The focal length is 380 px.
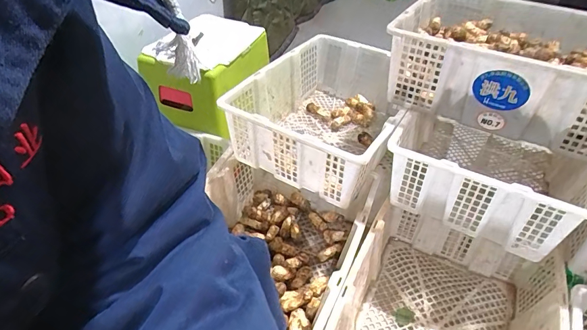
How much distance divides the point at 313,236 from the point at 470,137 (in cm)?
48.9

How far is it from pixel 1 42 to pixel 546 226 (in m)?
0.762

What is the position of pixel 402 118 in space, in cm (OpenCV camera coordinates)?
(22.4, -9.6, 78.4)

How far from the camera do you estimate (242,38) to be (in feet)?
3.462

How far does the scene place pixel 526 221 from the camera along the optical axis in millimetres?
666

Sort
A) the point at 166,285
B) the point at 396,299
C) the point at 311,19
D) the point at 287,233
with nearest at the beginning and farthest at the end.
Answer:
the point at 166,285 → the point at 396,299 → the point at 287,233 → the point at 311,19

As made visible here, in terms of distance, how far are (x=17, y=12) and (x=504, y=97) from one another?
74.6 cm

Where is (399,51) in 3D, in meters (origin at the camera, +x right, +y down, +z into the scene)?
(0.218, -0.235, 0.782)

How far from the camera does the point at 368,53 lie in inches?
43.20

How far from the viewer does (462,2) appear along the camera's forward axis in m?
0.877

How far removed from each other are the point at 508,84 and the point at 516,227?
0.258 m

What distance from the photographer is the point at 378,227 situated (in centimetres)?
79.1

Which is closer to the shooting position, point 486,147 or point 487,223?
point 487,223

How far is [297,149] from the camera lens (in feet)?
2.520

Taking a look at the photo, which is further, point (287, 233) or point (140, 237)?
point (287, 233)

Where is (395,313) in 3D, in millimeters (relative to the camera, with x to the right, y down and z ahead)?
(218, 316, 806)

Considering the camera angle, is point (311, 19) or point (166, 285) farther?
point (311, 19)

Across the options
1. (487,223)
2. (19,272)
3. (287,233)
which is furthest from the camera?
(287,233)

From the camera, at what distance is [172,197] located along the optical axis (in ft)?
0.872

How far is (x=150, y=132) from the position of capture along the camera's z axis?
255 mm

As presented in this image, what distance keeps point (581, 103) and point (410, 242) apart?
466 millimetres

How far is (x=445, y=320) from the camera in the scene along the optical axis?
0.780 metres

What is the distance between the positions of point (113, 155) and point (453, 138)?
3.178ft
